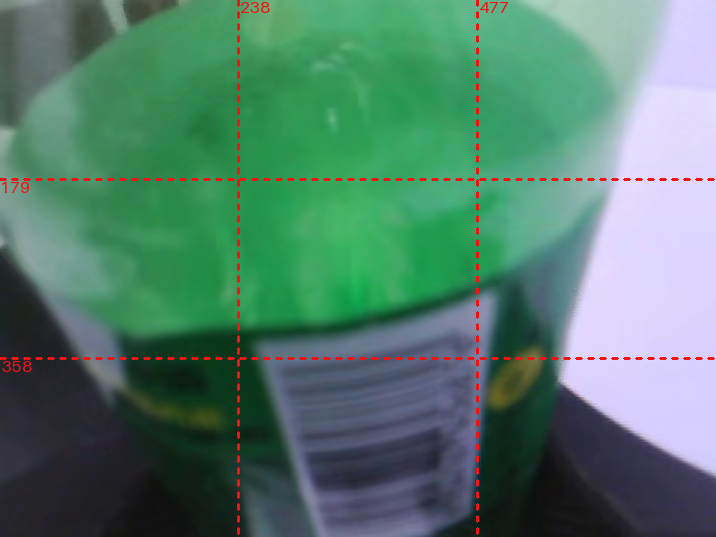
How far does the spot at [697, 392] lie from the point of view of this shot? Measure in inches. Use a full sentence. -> Looking through the camera, the spot at [697, 392] is about 7.4 inches away.
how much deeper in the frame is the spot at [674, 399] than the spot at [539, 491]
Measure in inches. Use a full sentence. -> The distance from the camera to the spot at [674, 399] exceeds that to the spot at [539, 491] by 4.7 inches.
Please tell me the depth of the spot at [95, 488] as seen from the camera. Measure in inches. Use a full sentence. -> The spot at [95, 488] has a depth from the camera of 2.5 inches.
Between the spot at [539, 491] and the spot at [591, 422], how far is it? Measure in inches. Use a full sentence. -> A straight line from the spot at [591, 422] to the spot at [539, 491] would be 0.7 inches long.
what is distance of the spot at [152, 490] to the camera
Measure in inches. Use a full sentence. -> The z-distance from the camera to the spot at [152, 490] is 2.5 inches.
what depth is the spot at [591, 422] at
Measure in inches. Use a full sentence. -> The spot at [591, 422] sits 3.1 inches from the camera.
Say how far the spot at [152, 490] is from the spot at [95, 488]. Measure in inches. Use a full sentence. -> The real-world distance between the spot at [152, 490] and the spot at [95, 488] is approximately 0.3 inches.
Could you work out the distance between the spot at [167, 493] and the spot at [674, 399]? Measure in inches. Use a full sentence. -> The spot at [167, 493] and the spot at [674, 399] sit about 7.0 inches from each other.
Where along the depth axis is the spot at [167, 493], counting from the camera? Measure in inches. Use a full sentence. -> The spot at [167, 493] is at a depth of 2.6 inches.
